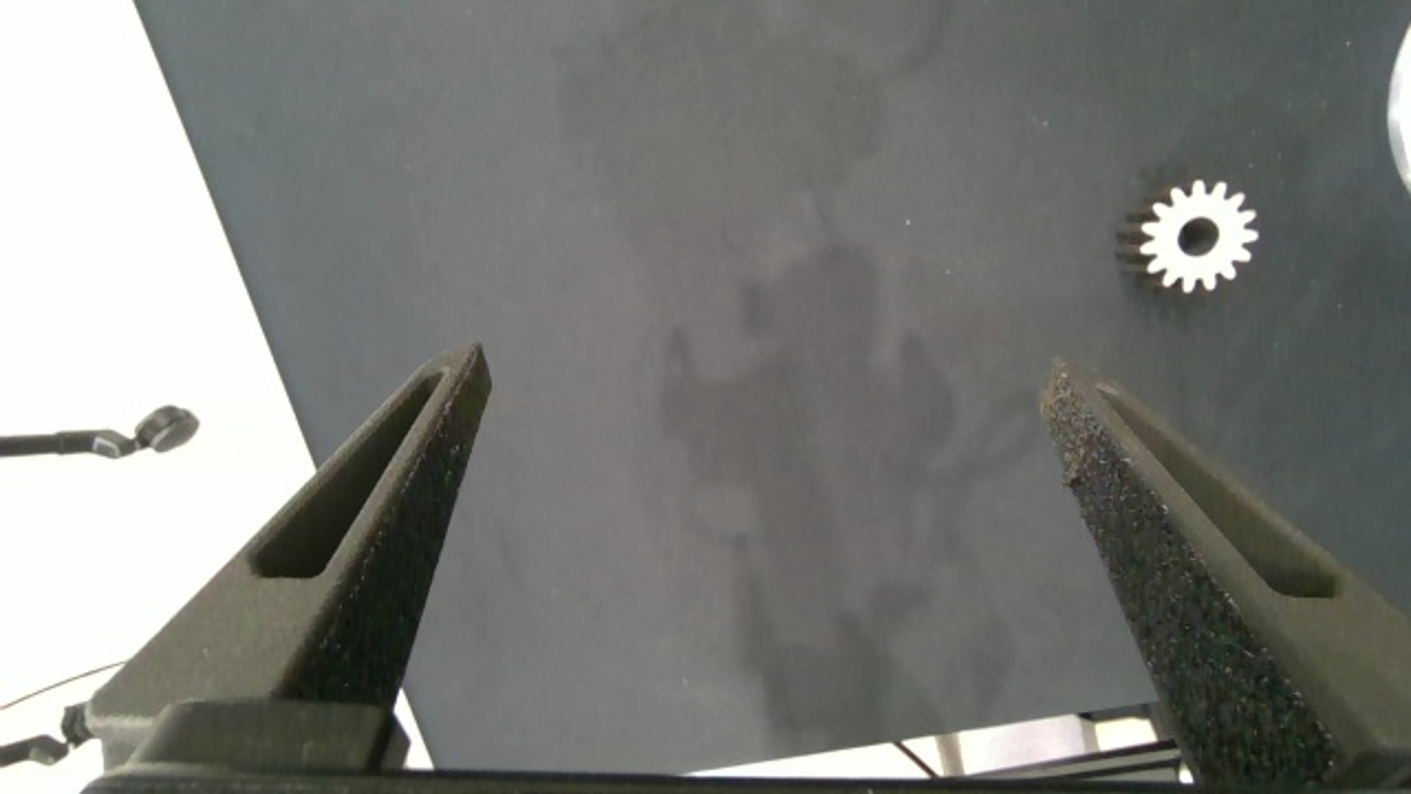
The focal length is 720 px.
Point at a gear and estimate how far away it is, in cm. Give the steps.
Pixel: (1187, 239)
Edges: (1169, 202), (1219, 275)
Span in pixels = sqrt((1219 - 1169)**2 + (275 - 202)**2) = 88 px
Actual span ~ 3.6 cm
Distance = focal length * actual span / span in pixels = 720 * 3.6 / 88 = 29.5 cm
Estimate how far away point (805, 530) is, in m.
0.35
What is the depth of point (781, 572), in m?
0.36
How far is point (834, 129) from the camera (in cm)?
31.5
